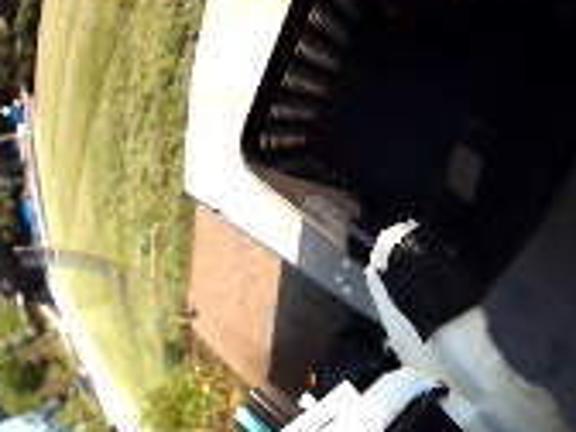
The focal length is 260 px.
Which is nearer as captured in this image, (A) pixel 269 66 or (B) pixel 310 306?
(A) pixel 269 66

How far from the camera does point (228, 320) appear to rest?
1638mm

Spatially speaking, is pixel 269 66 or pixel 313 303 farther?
pixel 313 303

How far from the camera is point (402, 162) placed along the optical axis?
33.2 centimetres

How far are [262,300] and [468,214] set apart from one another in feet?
4.07

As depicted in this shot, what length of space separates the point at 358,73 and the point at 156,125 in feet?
5.36

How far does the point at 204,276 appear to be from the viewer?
1676mm

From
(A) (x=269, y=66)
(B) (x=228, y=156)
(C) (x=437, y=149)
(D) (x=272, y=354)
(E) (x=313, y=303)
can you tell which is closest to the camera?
(A) (x=269, y=66)

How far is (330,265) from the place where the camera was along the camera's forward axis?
452mm

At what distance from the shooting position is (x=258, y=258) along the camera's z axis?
132.5cm

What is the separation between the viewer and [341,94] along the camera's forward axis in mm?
353

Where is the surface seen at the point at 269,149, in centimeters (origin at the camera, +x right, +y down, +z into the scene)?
(-2.4, -9.0, 34.4)

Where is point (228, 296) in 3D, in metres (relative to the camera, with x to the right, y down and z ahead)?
(-0.369, 0.512, 1.570)

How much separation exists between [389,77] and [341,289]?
1.125ft

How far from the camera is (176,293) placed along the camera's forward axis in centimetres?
193.4

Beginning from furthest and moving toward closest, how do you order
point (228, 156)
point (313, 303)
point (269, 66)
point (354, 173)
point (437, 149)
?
point (313, 303), point (228, 156), point (354, 173), point (437, 149), point (269, 66)

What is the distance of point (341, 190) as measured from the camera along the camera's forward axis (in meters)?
0.36

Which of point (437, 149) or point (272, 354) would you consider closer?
point (437, 149)

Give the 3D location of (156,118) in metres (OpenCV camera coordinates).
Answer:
(-0.872, -0.669, 1.543)

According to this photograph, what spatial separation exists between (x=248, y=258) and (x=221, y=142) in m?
0.93

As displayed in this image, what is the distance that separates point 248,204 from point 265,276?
868 mm

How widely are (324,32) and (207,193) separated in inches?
17.43

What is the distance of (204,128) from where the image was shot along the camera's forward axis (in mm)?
545
